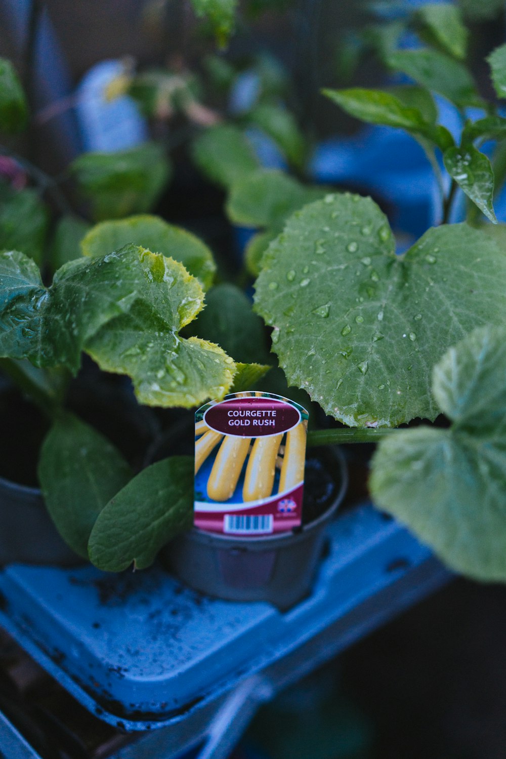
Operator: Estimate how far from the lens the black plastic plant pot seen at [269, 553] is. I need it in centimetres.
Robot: Maybe 43.1 centimetres.
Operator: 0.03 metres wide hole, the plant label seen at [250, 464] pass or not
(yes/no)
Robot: no
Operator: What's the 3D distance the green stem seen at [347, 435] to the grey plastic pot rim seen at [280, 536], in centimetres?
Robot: Best guess: 6.7 centimetres.
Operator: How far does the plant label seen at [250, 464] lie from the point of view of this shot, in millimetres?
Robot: I'd estimate 399 millimetres.
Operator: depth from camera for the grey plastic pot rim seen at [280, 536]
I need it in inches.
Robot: I'd say 16.5 inches.
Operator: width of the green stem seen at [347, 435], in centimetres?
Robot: Close to 0.7 centimetres.
